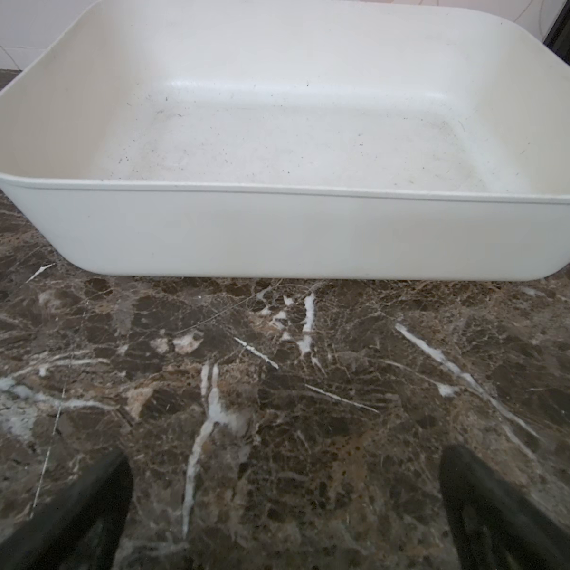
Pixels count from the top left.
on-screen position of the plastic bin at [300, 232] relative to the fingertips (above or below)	above
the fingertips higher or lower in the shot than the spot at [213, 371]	lower
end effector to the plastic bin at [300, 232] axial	9.4 cm
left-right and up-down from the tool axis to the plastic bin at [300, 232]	0.8 cm to the right; 3.5 cm up
